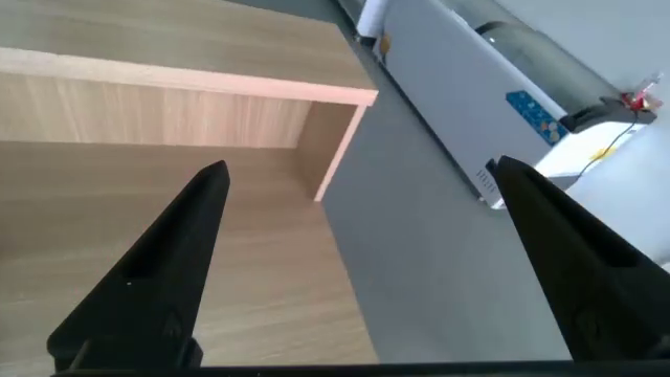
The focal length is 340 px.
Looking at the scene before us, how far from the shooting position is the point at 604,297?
7.3cm

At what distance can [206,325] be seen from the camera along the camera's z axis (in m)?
0.437

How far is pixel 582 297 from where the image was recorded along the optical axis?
0.080 m

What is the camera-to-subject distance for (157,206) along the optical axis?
20.50 inches

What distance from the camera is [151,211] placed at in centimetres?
51.2

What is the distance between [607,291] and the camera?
73 mm

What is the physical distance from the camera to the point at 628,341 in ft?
0.221
